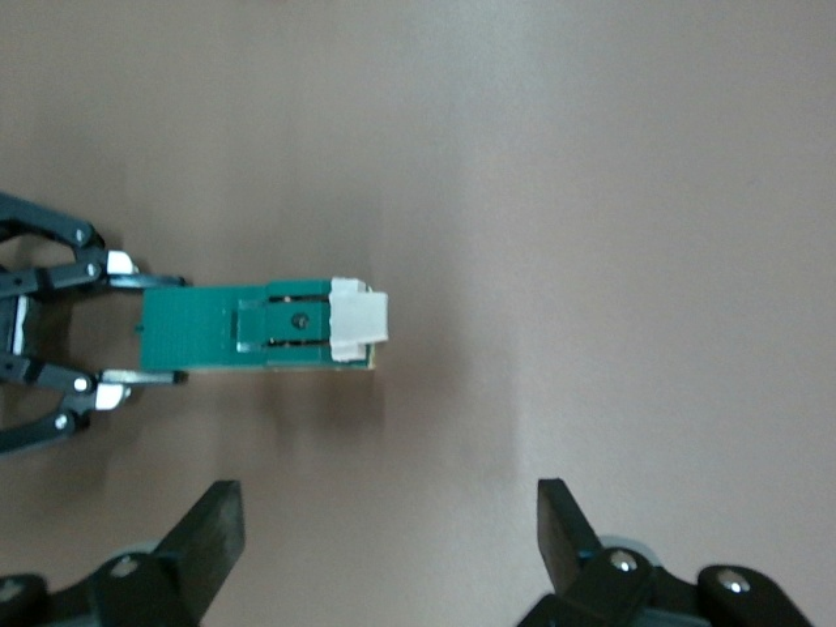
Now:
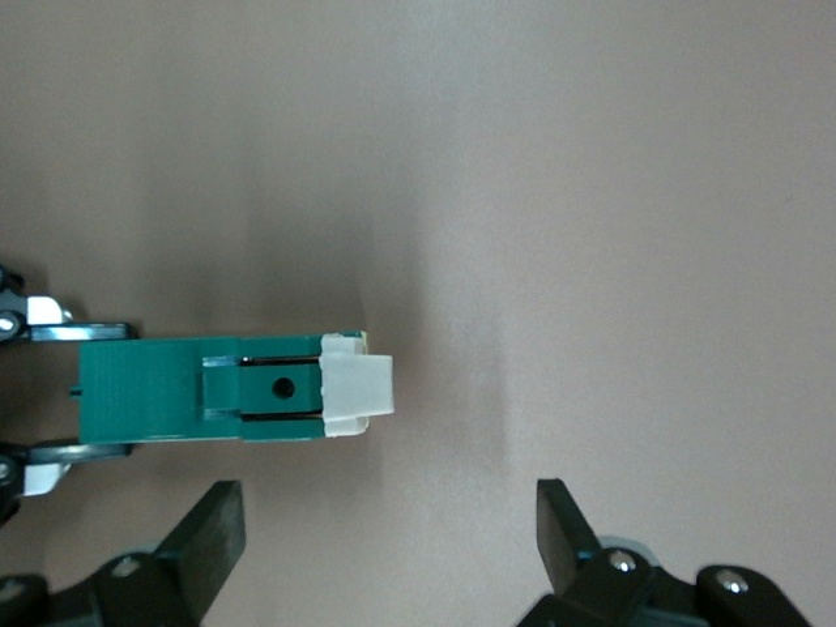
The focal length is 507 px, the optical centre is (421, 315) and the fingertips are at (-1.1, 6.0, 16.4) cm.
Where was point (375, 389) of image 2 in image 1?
[373, 320]
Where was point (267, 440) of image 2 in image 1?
[286, 366]
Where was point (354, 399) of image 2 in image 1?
[355, 327]
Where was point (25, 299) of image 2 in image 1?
[106, 252]
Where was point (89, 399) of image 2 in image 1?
[148, 334]
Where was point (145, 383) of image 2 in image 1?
[192, 320]
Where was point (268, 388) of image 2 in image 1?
[288, 321]
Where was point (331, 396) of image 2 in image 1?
[337, 325]
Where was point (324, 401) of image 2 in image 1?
[331, 330]
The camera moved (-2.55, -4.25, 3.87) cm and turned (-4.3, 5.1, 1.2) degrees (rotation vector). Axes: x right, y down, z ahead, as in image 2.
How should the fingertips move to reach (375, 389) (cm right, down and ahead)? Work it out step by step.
In image 1: (373, 320)
Lens distortion: small
Without the rotation = (373, 320) rotated by (4.3, -5.1, -1.2) degrees = (327, 283)
Disparity in y = 283 - 389 = -106 px
Pixels from centre = 283 - 315 = -32 px
Depth = (focal length * move down - pixels from centre * move ahead) / disparity = (507 * (-4.25) - (-32) * 3.87) / (-106) = (-2154.75 - (-123.84)) / (-106) = -2030.91 / (-106) = 19.2 cm
Right of the camera = (x - centre x) * depth / focal length = (375 - 421) * 19.2 / 507 = -1.7 cm
Down from the camera = (y - centre y) * depth / focal length = (389 - 315) * 19.2 / 507 = 2.8 cm
Offset = (right, down, depth) - fingertips = (-1.7, 2.8, 19.2) - (-1.1, 6.0, 16.4) = (-0.6, -3.2, 2.8) cm
Between the fingers? no
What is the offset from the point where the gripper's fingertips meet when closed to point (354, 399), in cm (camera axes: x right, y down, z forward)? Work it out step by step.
In image 1: (355, 327)
Lens distortion: small
Without the rotation = (355, 327) rotated by (4.3, -5.1, -1.2) degrees = (308, 291)
Disparity in y = 291 - 399 = -108 px
Pixels from centre = 291 - 315 = -24 px
Depth = (focal length * move down - pixels from centre * move ahead) / disparity = (507 * (-4.25) - (-24) * 3.87) / (-108) = (-2154.75 - (-92.88)) / (-108) = -2061.87 / (-108) = 19.1 cm
Right of the camera = (x - centre x) * depth / focal length = (354 - 421) * 19.1 / 507 = -2.5 cm
Down from the camera = (y - centre y) * depth / focal length = (399 - 315) * 19.1 / 507 = 3.2 cm
Offset = (right, down, depth) - fingertips = (-2.5, 3.2, 19.1) - (-1.1, 6.0, 16.4) = (-1.4, -2.8, 2.7) cm
Between the fingers? no
